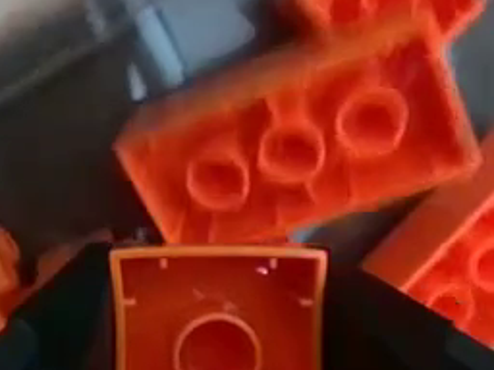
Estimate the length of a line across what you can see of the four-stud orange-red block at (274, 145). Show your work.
Physical size: about 6.6 cm
Endpoints: (138, 191), (455, 86)
Size in pixels = sqrt((455 - 138)^2 + (191 - 86)^2) = 334 px
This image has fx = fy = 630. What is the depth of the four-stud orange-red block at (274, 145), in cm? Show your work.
Depth = focal length * physical size / size in pixels = 630 * 6.6 / 334 = 12.4 cm
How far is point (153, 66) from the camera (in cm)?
15.4
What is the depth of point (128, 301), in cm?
8.0
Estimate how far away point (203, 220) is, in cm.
12.8
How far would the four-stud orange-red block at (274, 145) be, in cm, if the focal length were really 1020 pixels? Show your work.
Depth = focal length * physical size / size in pixels = 1020 * 6.6 / 334 = 20.2 cm
